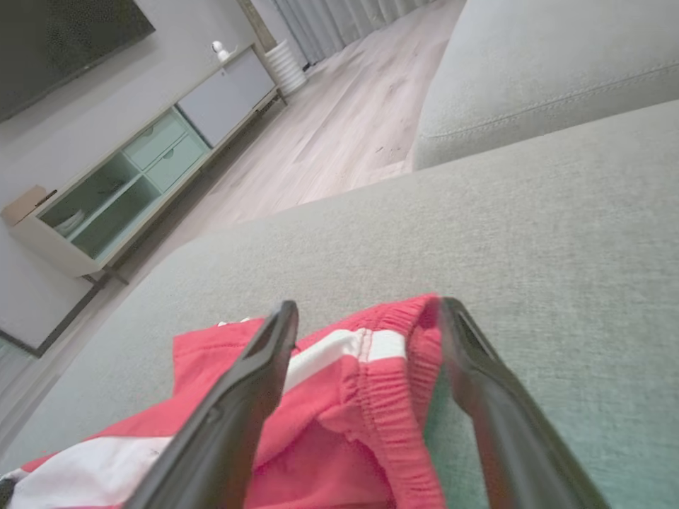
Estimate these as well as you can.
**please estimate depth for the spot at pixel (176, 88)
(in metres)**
Looks like 2.527 m.

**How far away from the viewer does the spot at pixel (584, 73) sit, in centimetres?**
Approximately 36.4 cm.

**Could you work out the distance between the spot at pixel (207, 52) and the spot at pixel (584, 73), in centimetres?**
roughly 299.0 cm

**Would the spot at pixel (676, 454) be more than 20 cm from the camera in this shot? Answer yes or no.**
No.

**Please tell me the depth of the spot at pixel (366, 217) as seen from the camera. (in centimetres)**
It's 32.3 cm away.

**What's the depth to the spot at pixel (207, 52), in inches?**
108.5 in or so.

